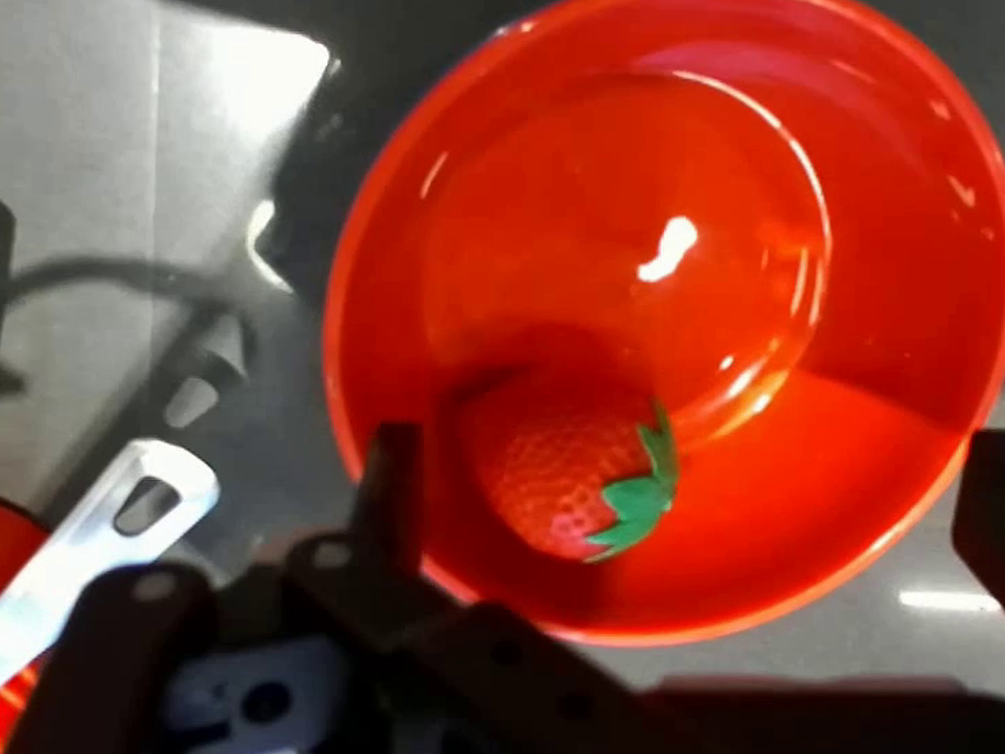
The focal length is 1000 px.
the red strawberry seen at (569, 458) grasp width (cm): 4.1
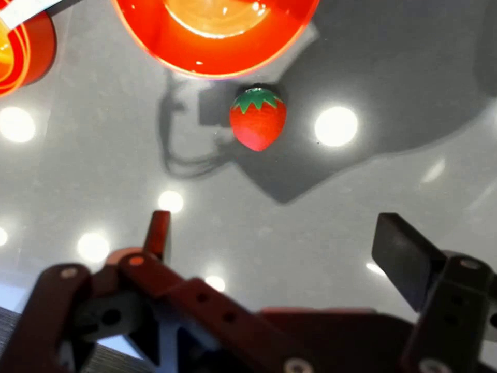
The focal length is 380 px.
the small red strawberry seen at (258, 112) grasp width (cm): 4.6
